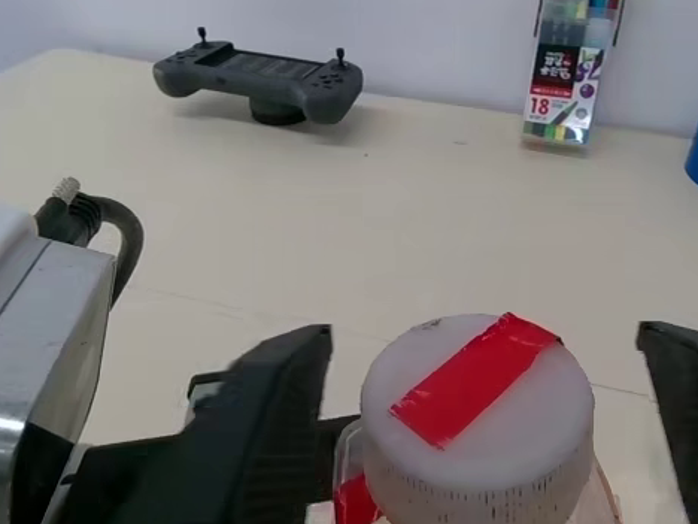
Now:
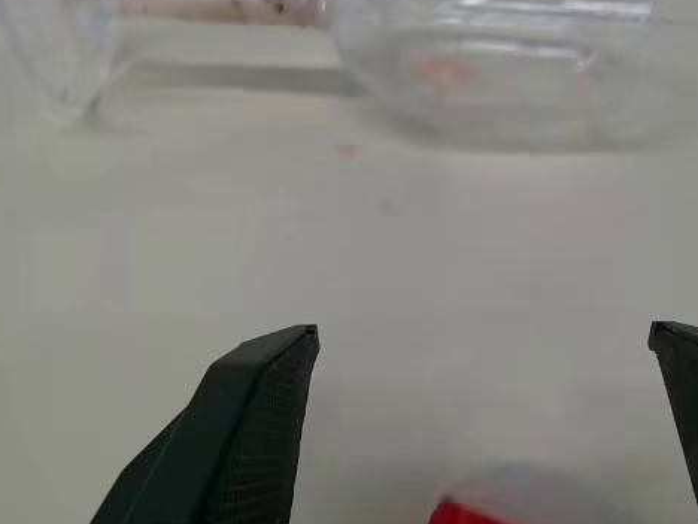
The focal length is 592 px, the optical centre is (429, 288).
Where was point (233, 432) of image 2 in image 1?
on the gripper
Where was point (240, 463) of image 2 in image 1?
on the gripper
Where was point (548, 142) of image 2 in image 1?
out of view
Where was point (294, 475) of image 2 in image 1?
on the gripper
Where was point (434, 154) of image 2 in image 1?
out of view
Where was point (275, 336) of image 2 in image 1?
on the gripper
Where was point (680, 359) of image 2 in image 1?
on the gripper
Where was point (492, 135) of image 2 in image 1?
out of view
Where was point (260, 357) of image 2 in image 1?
on the gripper
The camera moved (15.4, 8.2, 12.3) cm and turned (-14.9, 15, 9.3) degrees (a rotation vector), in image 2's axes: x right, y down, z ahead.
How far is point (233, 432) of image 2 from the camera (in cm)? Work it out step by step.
In image 1: it moves with the camera, so can't triangulate
Depth ≈ 6.7 cm
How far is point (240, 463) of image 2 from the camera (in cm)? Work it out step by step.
In image 1: it moves with the camera, so can't triangulate
Depth ≈ 6.7 cm
